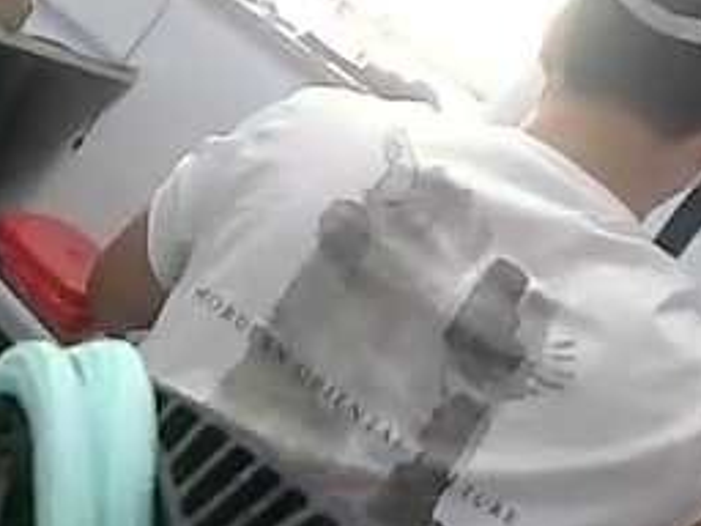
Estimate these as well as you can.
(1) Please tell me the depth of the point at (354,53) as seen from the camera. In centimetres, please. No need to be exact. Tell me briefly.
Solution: Looking through the camera, the point at (354,53) is about 213 cm away.
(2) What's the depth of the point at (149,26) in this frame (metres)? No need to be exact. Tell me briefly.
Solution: Seen from the camera, the point at (149,26) lies at a depth of 2.24 m.
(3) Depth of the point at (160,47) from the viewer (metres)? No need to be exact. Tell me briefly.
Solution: The point at (160,47) has a depth from the camera of 2.24 m.
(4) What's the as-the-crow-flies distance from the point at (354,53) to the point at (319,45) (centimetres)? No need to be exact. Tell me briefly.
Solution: distance from the point at (354,53) to the point at (319,45) is roughly 6 cm
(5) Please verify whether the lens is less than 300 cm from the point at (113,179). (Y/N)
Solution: Y
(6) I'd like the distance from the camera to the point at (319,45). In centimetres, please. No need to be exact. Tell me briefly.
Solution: Along the camera's viewing axis, the point at (319,45) is 214 cm out.
